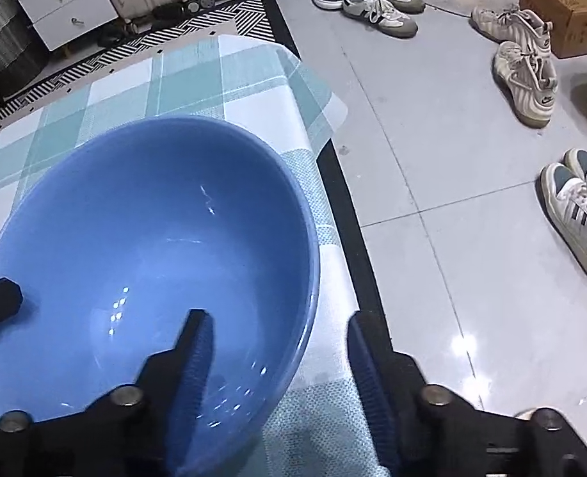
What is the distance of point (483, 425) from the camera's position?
70 mm

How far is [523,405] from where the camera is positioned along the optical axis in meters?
0.60

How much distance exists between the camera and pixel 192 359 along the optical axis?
94mm

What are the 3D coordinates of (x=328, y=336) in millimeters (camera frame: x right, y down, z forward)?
(20, 57, 223)

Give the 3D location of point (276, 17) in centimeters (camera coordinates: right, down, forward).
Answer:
(-6.1, -85.0, 133.8)

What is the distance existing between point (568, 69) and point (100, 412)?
4.638 feet

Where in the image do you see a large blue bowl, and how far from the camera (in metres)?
[144,255], 0.219 metres

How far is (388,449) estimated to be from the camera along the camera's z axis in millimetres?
74

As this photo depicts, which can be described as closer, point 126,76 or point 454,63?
point 126,76

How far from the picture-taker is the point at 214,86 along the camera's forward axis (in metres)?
0.36

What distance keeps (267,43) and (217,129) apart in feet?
0.80

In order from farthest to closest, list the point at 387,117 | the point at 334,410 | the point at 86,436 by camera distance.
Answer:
1. the point at 387,117
2. the point at 334,410
3. the point at 86,436

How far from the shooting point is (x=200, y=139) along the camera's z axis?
19.8 cm

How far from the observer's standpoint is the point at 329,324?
226 mm

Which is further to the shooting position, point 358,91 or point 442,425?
point 358,91

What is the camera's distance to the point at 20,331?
6.57 inches

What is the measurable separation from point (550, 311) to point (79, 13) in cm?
205.9

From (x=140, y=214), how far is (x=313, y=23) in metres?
1.31
